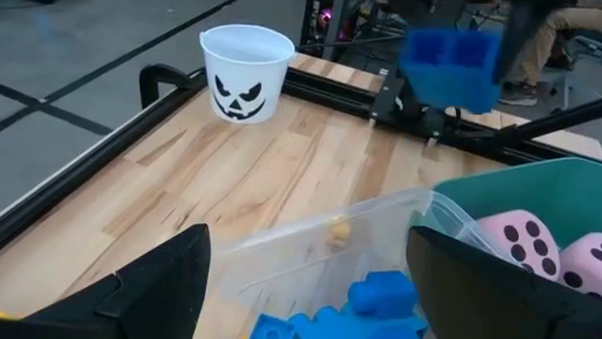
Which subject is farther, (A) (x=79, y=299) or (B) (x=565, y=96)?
(B) (x=565, y=96)

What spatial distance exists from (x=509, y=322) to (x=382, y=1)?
0.344 metres

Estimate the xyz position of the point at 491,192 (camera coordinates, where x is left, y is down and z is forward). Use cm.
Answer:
(-21.0, 2.6, 42.5)

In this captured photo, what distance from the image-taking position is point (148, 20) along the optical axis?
2.994 metres

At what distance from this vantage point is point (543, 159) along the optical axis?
0.642 metres

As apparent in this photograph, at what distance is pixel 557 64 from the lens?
2.756 metres

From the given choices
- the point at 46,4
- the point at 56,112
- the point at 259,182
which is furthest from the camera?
the point at 46,4

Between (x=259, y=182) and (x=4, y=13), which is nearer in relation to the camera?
(x=259, y=182)

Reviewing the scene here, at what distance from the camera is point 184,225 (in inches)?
17.59

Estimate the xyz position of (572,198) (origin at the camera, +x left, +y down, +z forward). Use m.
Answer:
(-0.336, 0.036, 0.479)

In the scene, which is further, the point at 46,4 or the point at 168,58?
the point at 46,4

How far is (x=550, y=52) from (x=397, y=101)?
255.9 centimetres

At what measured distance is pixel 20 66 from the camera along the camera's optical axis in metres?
2.224

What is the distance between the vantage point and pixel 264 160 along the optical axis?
0.562 meters

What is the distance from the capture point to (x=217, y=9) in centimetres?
335.9

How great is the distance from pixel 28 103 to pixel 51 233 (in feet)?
6.607

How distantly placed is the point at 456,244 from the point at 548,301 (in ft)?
0.092

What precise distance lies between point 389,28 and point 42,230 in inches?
110.74

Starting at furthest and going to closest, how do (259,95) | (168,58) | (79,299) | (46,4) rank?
(46,4) > (168,58) > (259,95) > (79,299)

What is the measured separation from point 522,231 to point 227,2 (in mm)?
3671

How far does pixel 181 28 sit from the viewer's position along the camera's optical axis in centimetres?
296.7

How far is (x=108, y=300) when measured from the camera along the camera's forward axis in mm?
60

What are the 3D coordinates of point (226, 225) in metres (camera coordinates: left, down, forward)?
(0.093, 0.068, 0.457)
